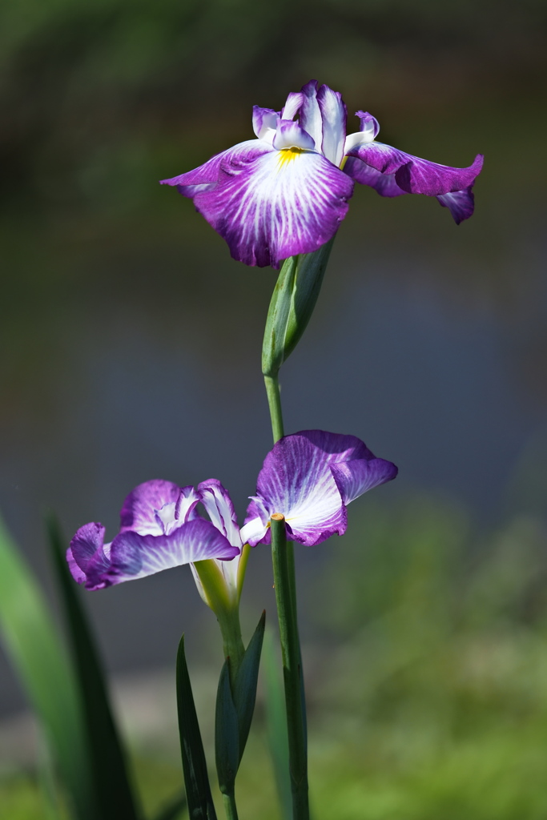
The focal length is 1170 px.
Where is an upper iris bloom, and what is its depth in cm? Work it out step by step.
Location: (310, 178)
Opposite edges: (162, 182), (480, 156)
Apparent size = sqrt((480 - 162)**2 + (182 - 156)**2) = 319 px
True size ~ 13.4 cm
Distance = focal length * true size / apparent size = 1170 * 13.4 / 319 = 49.1 cm
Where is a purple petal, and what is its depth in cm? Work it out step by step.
Location: (276, 204)
Opposite edges: (204, 215), (351, 191)
Apparent size = sqrt((351 - 204)**2 + (215 - 191)**2) = 149 px
True size ~ 5.9 cm
Distance = focal length * true size / apparent size = 1170 * 5.9 / 149 = 46.3 cm
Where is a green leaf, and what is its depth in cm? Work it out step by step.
Location: (247, 684)
Opposite edges: (238, 764), (264, 612)
Apparent size = sqrt((264 - 238)**2 + (764 - 612)**2) = 154 px
True size ~ 6.3 cm
Distance = focal length * true size / apparent size = 1170 * 6.3 / 154 = 47.9 cm
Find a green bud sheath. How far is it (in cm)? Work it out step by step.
Location: (292, 305)
Opposite edges: (266, 375), (333, 236)
Apparent size = sqrt((333 - 266)**2 + (375 - 236)**2) = 154 px
True size ~ 6.4 cm
Distance = focal length * true size / apparent size = 1170 * 6.4 / 154 = 48.6 cm
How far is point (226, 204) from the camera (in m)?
0.468
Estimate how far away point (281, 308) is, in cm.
48.3
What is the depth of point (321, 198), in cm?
46.0
